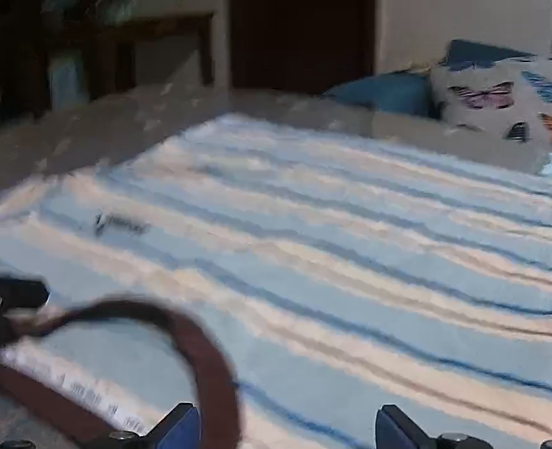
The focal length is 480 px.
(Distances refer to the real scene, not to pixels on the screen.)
Input: Pixel (165, 21) and pixel (549, 21): distance? A rough figure will do.
Output: Around 1788 millimetres
Input: camera to pixel (189, 159) distance pls
A rough figure will do.
Output: Around 454 millimetres
Input: Judging from the image, how far is pixel (146, 332) from pixel (189, 159)? A rough figure will do.
Output: Around 253 millimetres
Input: how far between pixel (169, 241) and pixel (341, 252)
A rough figure will do.
Output: Around 116 millimetres
Input: Of the two, pixel (169, 241) and pixel (549, 21), which is closest to the camera?
Output: Pixel (169, 241)
